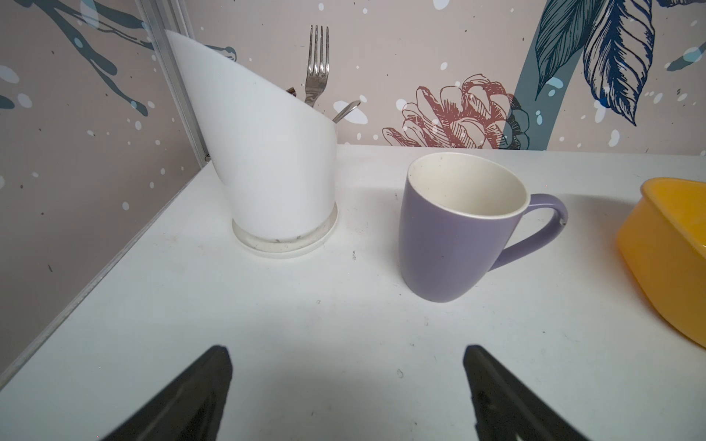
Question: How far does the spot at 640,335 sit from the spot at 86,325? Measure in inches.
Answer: ~17.6 in

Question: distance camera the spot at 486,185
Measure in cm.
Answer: ~19.3 cm

